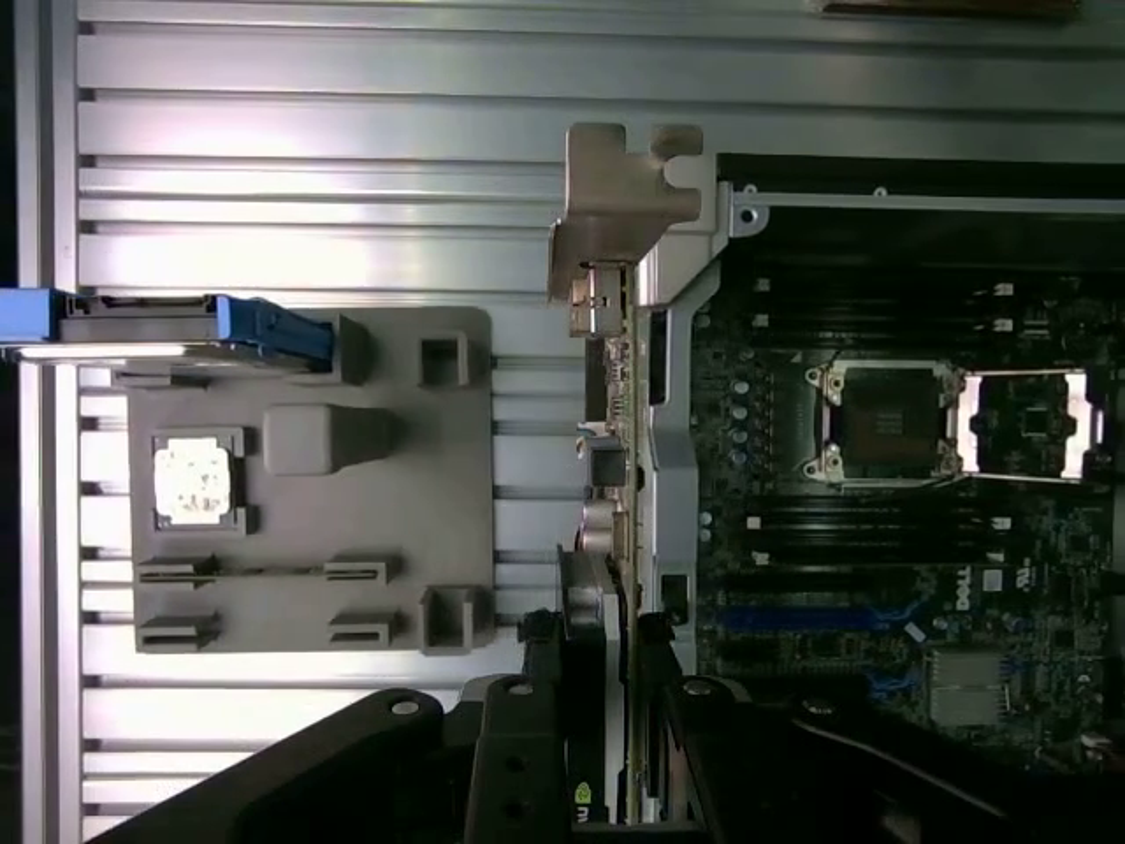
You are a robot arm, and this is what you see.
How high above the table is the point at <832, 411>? 2.3 centimeters
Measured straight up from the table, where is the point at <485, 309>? 0.0 centimeters
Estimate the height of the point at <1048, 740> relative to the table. 1.8 centimeters
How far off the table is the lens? 42.9 centimeters
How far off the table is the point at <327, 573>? 3.0 centimeters
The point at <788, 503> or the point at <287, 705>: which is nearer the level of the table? the point at <287, 705>
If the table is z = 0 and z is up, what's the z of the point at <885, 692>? 2.2 centimeters
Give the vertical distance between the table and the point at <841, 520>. 2.2 centimeters
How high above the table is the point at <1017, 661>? 1.9 centimeters
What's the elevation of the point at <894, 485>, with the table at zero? 2.1 centimeters
